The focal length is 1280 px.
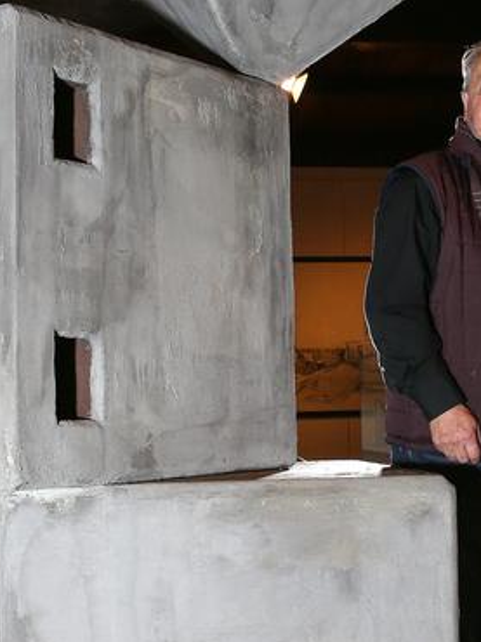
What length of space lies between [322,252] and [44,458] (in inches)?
274

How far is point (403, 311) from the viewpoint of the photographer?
86.0 inches

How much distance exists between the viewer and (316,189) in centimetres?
876

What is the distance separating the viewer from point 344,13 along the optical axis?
2.17 meters

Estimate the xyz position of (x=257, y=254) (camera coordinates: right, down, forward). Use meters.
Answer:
(0.03, -0.11, 2.16)

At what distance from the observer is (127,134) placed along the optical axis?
1921mm

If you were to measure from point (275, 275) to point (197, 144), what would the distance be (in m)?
0.29

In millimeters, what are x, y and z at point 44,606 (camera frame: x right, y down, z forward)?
(-273, 399, 1822)

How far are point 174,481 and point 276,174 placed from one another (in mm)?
580

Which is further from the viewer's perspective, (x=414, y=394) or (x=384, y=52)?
(x=384, y=52)

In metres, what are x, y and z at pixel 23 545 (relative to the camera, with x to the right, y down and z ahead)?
(-0.30, 0.31, 1.81)

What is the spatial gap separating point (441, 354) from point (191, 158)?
0.55 meters

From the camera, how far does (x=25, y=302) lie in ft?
5.84

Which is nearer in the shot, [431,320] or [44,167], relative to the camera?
[44,167]

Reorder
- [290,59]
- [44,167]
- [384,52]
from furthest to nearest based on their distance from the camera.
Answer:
[384,52], [290,59], [44,167]

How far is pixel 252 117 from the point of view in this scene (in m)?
2.15

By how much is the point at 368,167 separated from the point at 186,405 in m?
7.05

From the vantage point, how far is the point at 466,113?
2376 millimetres

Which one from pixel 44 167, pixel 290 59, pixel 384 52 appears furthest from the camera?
pixel 384 52

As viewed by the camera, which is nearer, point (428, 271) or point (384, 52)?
point (428, 271)

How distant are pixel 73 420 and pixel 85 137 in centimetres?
42

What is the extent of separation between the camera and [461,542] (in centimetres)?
218

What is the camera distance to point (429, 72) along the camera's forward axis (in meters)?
7.79
